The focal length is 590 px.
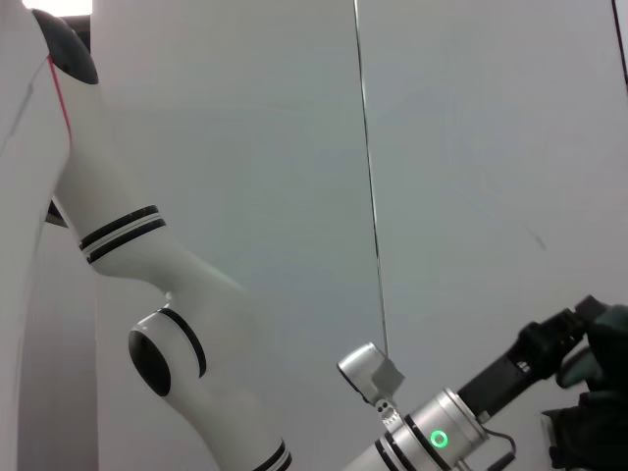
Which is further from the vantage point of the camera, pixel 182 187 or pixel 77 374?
pixel 77 374

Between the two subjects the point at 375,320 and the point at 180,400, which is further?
the point at 375,320

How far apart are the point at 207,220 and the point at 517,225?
46.0cm

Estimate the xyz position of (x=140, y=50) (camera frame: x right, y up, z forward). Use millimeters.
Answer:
(-279, 290, 931)

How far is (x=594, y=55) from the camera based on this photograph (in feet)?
2.932

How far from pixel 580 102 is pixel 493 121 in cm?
12.8

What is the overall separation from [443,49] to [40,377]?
47.79 inches

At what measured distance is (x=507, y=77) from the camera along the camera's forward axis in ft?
2.956

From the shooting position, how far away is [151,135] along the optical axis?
0.916m

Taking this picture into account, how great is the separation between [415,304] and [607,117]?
1.292 feet

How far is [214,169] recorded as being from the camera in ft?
2.976

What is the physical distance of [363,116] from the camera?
2.981 ft

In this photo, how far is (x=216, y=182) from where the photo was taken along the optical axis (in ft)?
2.968

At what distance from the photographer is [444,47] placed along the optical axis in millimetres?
914

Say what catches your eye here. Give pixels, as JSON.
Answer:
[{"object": "dark greenish mass", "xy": [594, 412]}]

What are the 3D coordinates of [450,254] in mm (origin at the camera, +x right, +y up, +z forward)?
(192, -26, 875)

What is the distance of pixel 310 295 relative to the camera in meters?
0.878

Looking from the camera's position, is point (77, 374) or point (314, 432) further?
point (77, 374)
